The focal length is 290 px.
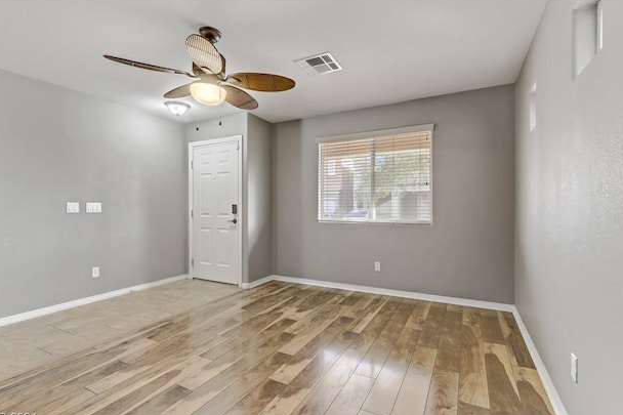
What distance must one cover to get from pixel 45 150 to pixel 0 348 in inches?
81.3

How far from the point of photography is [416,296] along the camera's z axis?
12.7 feet

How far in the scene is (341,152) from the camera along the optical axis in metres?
4.39

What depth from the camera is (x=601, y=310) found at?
48.6 inches

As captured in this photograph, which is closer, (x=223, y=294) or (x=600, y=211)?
(x=600, y=211)

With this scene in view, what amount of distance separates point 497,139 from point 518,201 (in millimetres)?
798

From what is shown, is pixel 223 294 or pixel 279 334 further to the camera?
pixel 223 294

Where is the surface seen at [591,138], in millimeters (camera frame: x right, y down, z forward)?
(1284, -314, 1371)

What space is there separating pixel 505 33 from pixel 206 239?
14.7ft

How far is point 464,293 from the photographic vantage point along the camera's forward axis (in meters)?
3.61

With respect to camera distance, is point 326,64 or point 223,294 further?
point 223,294

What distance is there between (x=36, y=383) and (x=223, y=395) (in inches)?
51.5

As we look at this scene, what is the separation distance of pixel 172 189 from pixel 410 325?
13.2 ft

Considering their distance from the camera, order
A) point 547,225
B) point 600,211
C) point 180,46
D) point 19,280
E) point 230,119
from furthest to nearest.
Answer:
point 230,119, point 19,280, point 180,46, point 547,225, point 600,211

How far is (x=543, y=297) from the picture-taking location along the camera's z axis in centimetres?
214

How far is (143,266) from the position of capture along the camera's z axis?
14.2ft

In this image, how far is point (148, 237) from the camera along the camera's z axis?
4.41 meters

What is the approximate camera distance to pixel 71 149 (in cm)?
352

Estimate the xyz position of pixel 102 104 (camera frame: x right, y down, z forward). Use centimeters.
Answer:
(-274, -136, 384)

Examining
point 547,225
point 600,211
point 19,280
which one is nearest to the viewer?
point 600,211

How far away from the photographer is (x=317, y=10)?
2141mm

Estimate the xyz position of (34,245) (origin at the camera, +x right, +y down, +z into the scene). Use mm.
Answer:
(-3053, 419, 3190)

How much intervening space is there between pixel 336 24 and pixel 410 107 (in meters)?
1.98
